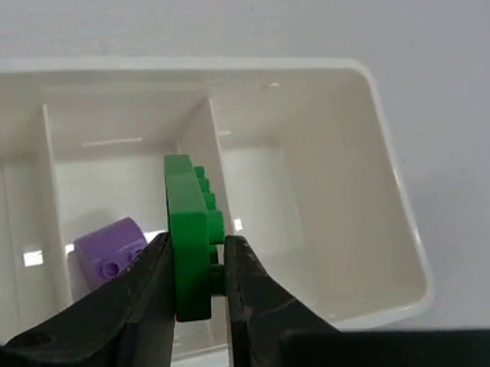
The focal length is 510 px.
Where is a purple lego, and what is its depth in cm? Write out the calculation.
Pixel: (112, 248)
Edges: (79, 268), (141, 229)
Span in the image = √((141 − 79)² + (268 − 229)²) = 73 px
Real span ≈ 3.7 cm
Depth = focal length × real span ÷ span in the image = 510 × 3.7 ÷ 73 = 25.8 cm
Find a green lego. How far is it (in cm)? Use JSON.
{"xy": [189, 234], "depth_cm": 13.2}
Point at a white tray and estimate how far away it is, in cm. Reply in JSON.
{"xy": [394, 223], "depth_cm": 27.4}
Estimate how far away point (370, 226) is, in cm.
29.0
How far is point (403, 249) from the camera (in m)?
0.270
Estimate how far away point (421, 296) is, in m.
0.257
